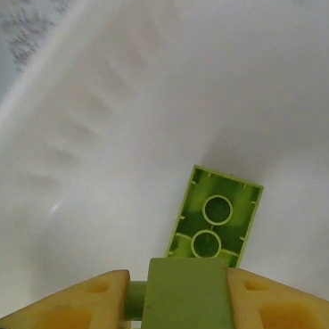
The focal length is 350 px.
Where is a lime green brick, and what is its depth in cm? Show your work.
Pixel: (184, 308)
Edges: (143, 314), (232, 314)
Apparent span = 232 − 143 = 89 px
True span ≈ 1.8 cm
Depth = focal length × true span / apparent span = 350 × 1.8 / 89 = 7.1 cm
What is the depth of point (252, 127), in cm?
17.5
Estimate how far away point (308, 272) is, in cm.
16.3
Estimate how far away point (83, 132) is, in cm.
17.3
